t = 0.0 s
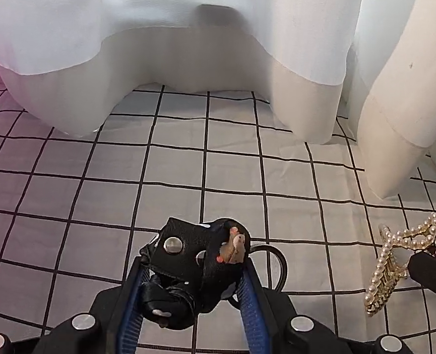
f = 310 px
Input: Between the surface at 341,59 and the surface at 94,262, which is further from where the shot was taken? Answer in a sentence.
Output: Looking at the surface at 94,262 and the surface at 341,59, the one further back is the surface at 341,59.
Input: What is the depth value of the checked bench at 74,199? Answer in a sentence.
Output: From where the picture was taken, the checked bench at 74,199 is about 20.7 centimeters away.
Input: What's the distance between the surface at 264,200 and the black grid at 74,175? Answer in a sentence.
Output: The segment joining the surface at 264,200 and the black grid at 74,175 has a length of 14.9 centimeters.
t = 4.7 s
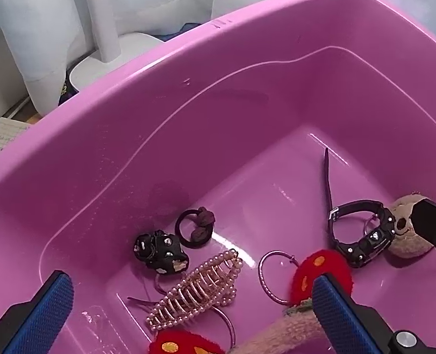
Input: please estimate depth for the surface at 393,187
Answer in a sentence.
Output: The camera depth at the surface at 393,187 is 30.5 centimeters.
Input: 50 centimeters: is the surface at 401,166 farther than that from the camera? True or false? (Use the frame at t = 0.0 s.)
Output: False
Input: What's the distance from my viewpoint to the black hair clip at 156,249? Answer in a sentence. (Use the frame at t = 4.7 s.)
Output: The black hair clip at 156,249 is at a depth of 24.7 centimeters.
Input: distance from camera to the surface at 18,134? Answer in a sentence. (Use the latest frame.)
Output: The estimated depth of the surface at 18,134 from the camera is 33.1 centimeters.
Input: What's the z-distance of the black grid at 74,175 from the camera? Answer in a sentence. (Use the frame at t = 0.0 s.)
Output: The camera is separated from the black grid at 74,175 by 21.9 centimeters.
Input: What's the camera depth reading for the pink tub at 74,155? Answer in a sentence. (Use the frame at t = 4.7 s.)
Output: The camera is separated from the pink tub at 74,155 by 13.8 centimeters.
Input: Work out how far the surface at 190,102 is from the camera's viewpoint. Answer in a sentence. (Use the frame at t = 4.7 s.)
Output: Measured from the camera, the surface at 190,102 is 18.3 centimeters away.
